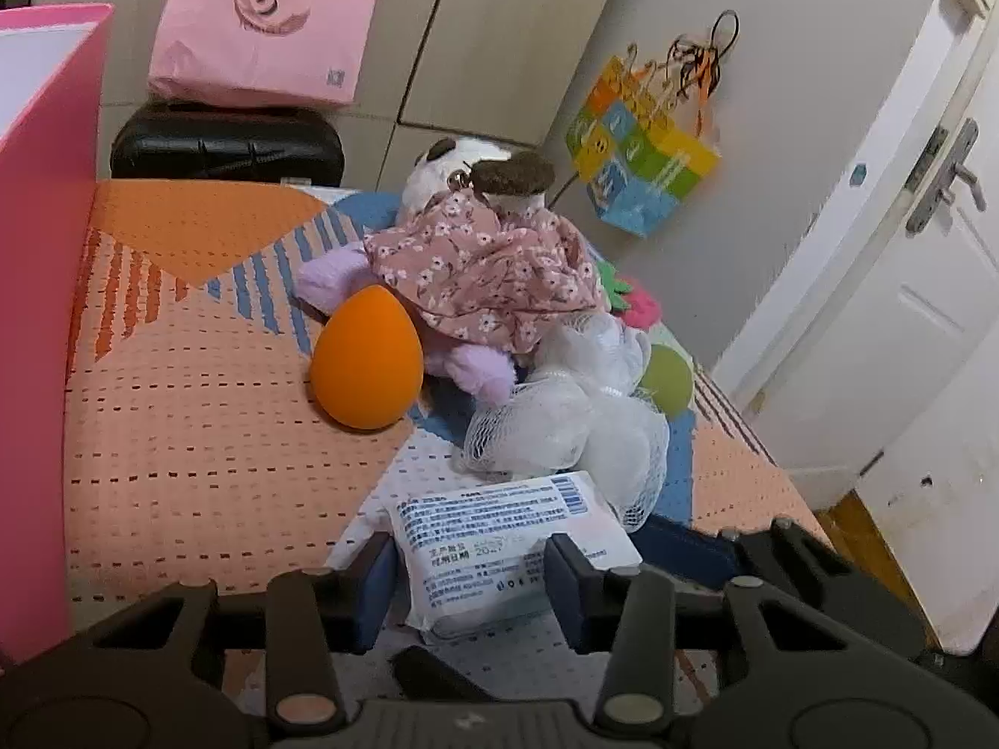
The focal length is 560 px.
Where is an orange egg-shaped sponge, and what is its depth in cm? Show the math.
Position in the image: (366, 359)
Edges: (322, 411), (412, 321)
Size in the image = sqrt((412 - 322)**2 + (411 - 321)**2) = 127 px
Actual size ~ 4.4 cm
Distance = focal length * actual size / size in the image = 560 * 4.4 / 127 = 19.4 cm
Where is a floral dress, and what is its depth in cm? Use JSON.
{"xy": [481, 270], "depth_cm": 18.8}
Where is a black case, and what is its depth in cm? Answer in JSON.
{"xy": [228, 146], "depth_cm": 65.8}
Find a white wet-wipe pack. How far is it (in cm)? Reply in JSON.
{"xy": [503, 546], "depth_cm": 15.1}
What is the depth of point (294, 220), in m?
0.29
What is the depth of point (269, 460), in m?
0.18
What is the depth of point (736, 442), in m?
0.29
